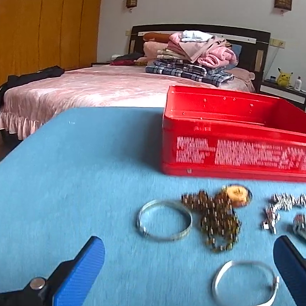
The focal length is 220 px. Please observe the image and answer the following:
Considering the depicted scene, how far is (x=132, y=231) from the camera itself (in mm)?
175

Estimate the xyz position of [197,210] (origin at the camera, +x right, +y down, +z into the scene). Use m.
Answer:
(0.041, 0.053, 0.195)

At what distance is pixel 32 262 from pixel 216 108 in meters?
0.411

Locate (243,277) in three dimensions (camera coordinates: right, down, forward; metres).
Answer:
(0.064, 0.090, 0.128)

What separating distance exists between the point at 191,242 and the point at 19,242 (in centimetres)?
15.3

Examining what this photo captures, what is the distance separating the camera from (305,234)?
0.494 feet

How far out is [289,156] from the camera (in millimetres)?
223

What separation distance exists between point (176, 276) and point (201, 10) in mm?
2920

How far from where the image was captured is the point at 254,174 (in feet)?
0.787

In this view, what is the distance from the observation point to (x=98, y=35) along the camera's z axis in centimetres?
344.2

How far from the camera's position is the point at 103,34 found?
3368 millimetres

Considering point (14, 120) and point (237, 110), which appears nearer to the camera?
point (237, 110)

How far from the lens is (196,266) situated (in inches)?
5.58

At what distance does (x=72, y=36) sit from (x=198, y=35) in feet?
8.611

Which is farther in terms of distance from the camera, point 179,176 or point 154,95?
point 154,95

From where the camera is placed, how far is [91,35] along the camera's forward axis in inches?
131.47

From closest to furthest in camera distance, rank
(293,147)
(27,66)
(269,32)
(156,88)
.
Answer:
1. (293,147)
2. (156,88)
3. (269,32)
4. (27,66)
